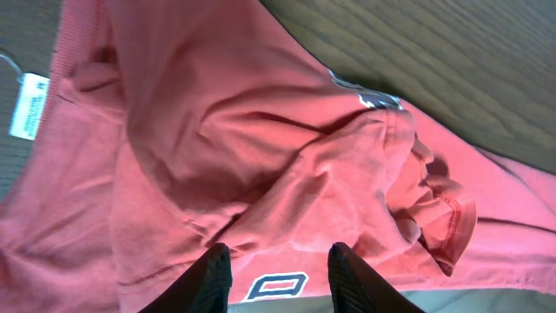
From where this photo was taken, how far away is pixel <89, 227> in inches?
6.4 in
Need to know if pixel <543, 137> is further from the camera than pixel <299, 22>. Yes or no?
yes
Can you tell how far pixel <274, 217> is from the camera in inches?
7.1 in
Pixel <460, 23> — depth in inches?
9.9 in
